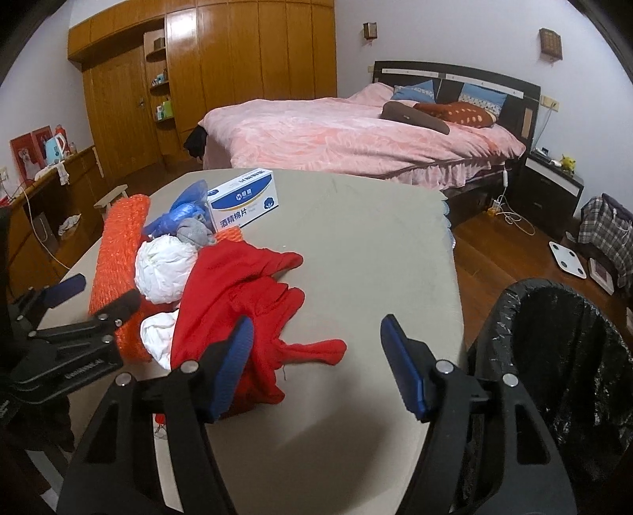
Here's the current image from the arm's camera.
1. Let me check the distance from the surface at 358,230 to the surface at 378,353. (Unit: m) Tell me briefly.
About 0.163 m apart.
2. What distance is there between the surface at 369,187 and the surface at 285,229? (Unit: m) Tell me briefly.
About 0.178 m, straight-line.
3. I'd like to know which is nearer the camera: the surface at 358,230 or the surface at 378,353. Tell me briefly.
Going with the surface at 378,353.
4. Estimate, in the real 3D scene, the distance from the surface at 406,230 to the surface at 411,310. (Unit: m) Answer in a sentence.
The distance is about 0.127 m.
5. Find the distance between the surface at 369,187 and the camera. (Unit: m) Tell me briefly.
0.390 m from the camera.
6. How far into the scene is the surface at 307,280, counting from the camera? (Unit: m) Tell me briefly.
About 0.233 m.
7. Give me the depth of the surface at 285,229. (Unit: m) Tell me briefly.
Depth: 0.299 m.
